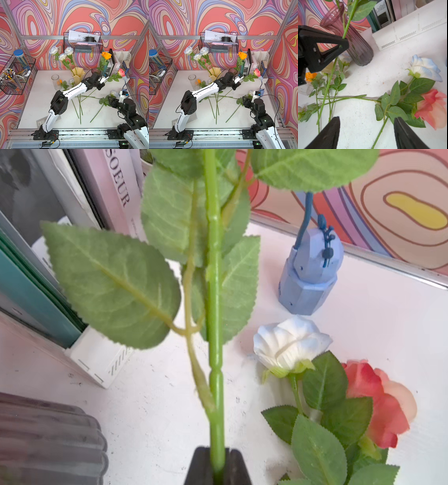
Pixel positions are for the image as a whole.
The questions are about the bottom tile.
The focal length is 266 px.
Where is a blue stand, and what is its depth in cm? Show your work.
Pixel: (307, 277)
Edges: (291, 250), (341, 265)
Apparent size = sqrt((341 - 291)**2 + (265 - 250)**2) = 52 px
True size ~ 5.8 cm
Depth = focal length * true size / apparent size = 266 * 5.8 / 52 = 29.7 cm
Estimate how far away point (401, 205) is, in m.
0.386
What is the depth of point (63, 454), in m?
0.191
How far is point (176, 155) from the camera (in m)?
0.100
